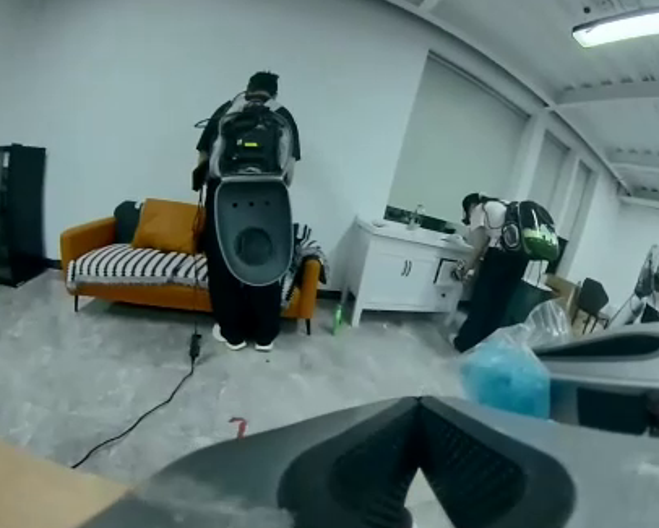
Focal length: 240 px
How far away from the viewer does the point at [379, 354] sit? Roughly is fine. -> 5 ft
Is the point at [520, 168] in excess of 2.9 ft from the lens? Yes or no? -> Yes
Does the point at [617, 239] lie beyond 5 ft of the camera? Yes or no? -> Yes
Is the point at [435, 95] in excess of 13 ft from the lens? Yes or no? -> No
Which lies at the greater depth: the point at [497, 314] or the point at [489, 184]? -> The point at [489, 184]
How far back from the lens is the point at [231, 374]? Roughly is fine. -> 4 ft
